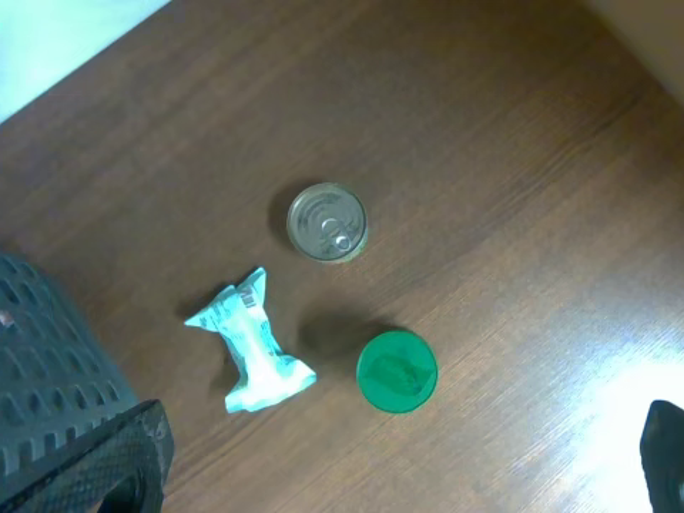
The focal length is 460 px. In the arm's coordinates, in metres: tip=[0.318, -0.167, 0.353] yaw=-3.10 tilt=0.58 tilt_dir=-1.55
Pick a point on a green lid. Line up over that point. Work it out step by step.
Green lid: at (395, 368)
Going straight down, the gripper lands at: (405, 352)
Offset right in the image ≈ -0.009 m
Offset up in the image ≈ -0.013 m
Image right, in the arm's axes = (cos(yaw), sin(yaw)) = (cos(-3.10), sin(-3.10)) = (-0.999, -0.042)
Image up, in the arm's axes = (-sin(yaw), cos(yaw)) = (0.042, -0.999)
Move = offset right * image right + offset up * image up = -0.009 * (-0.999, -0.042) + (-0.013) * (0.042, -0.999) = (0.008, 0.013) m
New position = tip + move = (0.318, -0.167) + (0.008, 0.013) = (0.326, -0.154) m
Distance to move = sqrt(0.008^2 + 0.013^2) = 0.015 m
Lined up before the move (within 0.02 m)? 0.015 < 0.02, so yes
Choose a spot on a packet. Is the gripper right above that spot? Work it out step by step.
Packet: at (275, 376)
Going straight down, the gripper lands at: (405, 352)
Offset right in the image ≈ -0.115 m
Offset up in the image ≈ -0.025 m
Image right, in the arm's axes = (cos(yaw), sin(yaw)) = (cos(-3.10), sin(-3.10)) = (-0.999, -0.042)
Image up, in the arm's axes = (-sin(yaw), cos(yaw)) = (0.042, -0.999)
Move = offset right * image right + offset up * image up = -0.115 * (-0.999, -0.042) + (-0.025) * (0.042, -0.999) = (0.114, 0.030) m
New position = tip + move = (0.318, -0.167) + (0.114, 0.030) = (0.432, -0.137) m
Distance to move = sqrt(0.114^2 + 0.030^2) = 0.118 m
Lined up (within 0.02 m)? 0.118 >= 0.02, so no
